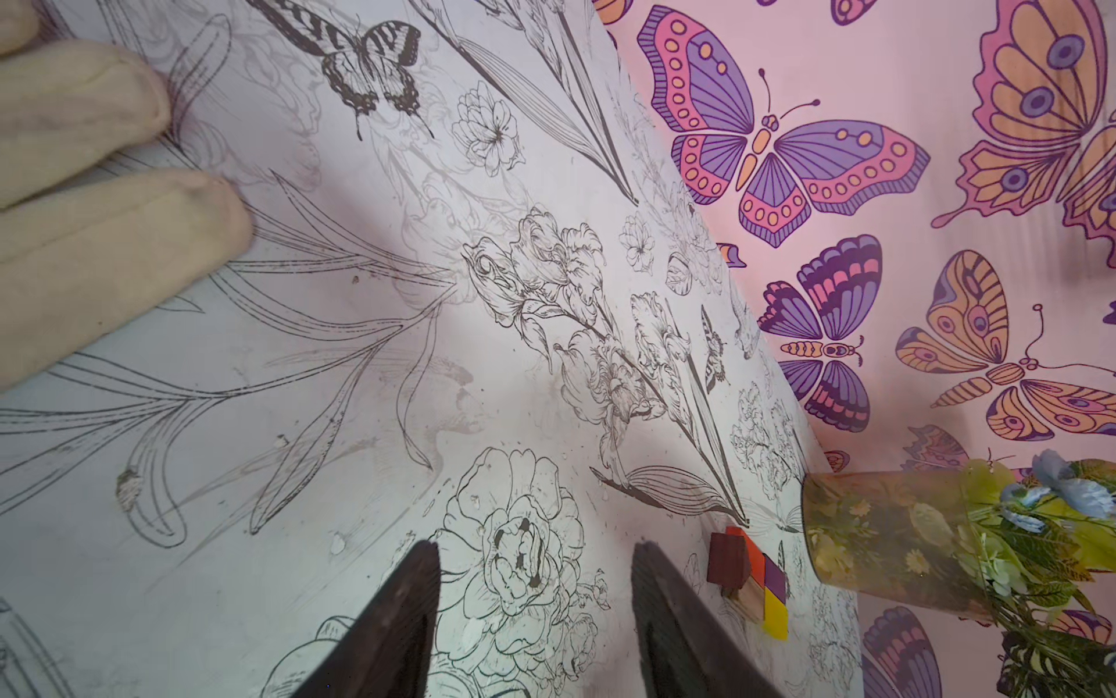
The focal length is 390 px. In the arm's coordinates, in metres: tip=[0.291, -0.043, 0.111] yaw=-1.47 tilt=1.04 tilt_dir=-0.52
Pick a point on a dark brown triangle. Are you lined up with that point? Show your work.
Dark brown triangle: at (728, 559)
Where the gripper would land if it went straight down: (369, 527)
Offset right in the image ~ 0.315 m
Offset up in the image ~ -0.049 m
Image right, in the arm's axes = (cos(yaw), sin(yaw)) = (cos(-1.47), sin(-1.47)) = (0.101, -0.995)
Image up, in the arm's axes = (-sin(yaw), cos(yaw)) = (0.995, 0.101)
Move = offset right * image right + offset up * image up = 0.315 * (0.101, -0.995) + (-0.049) * (0.995, 0.101) = (-0.017, -0.318) m
New position = tip + move = (0.291, -0.043) + (-0.017, -0.318) = (0.274, -0.361) m
Length of the move = sqrt((-0.017)**2 + (-0.318)**2) = 0.318 m
Lined up (within 0.02 m)? 0.318 >= 0.02, so no
